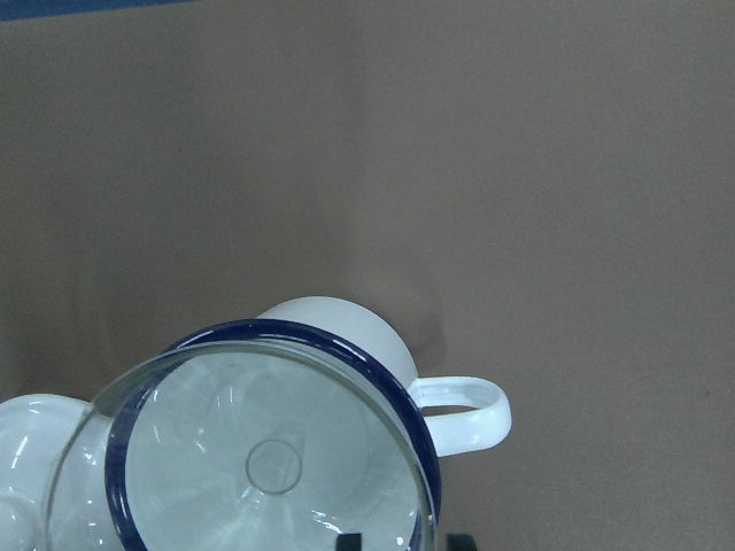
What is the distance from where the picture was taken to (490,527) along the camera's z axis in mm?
277

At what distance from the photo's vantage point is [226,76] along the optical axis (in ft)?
0.861

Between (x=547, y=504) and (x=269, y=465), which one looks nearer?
(x=269, y=465)

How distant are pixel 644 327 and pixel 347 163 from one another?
0.165 meters

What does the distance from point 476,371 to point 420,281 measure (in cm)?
5.3

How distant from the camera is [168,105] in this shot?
267 mm

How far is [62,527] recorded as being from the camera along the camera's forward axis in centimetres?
19.2

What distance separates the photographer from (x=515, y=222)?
0.845 feet

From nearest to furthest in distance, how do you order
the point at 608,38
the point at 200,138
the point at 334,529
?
the point at 334,529, the point at 608,38, the point at 200,138

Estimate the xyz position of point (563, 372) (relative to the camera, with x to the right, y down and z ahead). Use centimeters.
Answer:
(9.7, 4.7, 26.4)

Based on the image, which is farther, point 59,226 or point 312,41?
point 59,226

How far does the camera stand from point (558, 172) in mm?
253

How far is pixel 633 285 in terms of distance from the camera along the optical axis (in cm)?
25.6

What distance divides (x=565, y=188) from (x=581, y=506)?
161 mm

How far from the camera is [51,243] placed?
282 mm

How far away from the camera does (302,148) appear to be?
0.263 m

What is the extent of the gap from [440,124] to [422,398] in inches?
5.09

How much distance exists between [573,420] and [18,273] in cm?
30.1

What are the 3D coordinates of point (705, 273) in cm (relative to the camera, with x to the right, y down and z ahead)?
(16.0, -0.2, 25.2)

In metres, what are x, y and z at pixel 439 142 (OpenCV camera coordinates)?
(0.035, -0.065, 0.257)

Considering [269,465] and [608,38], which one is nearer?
[269,465]

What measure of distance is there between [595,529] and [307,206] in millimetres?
221

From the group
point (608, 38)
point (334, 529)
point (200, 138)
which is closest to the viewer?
point (334, 529)
